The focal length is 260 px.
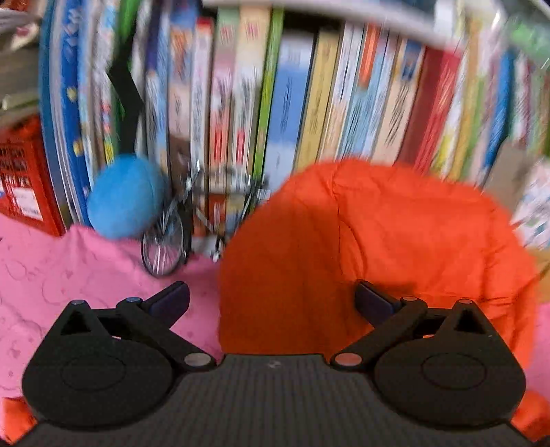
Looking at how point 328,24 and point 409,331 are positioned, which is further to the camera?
point 328,24

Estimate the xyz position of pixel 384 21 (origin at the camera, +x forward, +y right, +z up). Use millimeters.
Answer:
(120, 74, 134)

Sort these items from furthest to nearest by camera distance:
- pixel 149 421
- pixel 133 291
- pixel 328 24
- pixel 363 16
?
pixel 133 291 > pixel 328 24 > pixel 363 16 > pixel 149 421

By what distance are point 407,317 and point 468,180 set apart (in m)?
0.220

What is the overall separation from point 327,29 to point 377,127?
85mm

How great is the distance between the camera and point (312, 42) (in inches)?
6.08

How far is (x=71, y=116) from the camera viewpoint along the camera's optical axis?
5.97 inches

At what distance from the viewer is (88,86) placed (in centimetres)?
14.1

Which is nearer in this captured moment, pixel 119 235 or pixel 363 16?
pixel 363 16

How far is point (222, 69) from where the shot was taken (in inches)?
6.30

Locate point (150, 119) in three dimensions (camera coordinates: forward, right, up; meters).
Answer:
(0.173, -0.097, 0.081)

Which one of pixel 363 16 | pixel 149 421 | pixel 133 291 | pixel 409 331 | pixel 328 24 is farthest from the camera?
pixel 133 291

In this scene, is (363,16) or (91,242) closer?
(363,16)

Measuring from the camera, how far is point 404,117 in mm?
165

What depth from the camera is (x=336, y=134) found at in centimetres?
19.0

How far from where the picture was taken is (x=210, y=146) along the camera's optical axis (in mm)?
194

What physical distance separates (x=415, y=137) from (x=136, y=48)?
22.0 cm

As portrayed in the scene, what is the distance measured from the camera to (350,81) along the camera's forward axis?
163 mm

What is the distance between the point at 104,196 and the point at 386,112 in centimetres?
21.8

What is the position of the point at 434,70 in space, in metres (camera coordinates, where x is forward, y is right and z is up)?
(0.134, 0.115, 0.109)

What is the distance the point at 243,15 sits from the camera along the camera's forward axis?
136mm

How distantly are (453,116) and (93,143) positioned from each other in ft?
1.048

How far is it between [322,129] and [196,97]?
0.101 meters
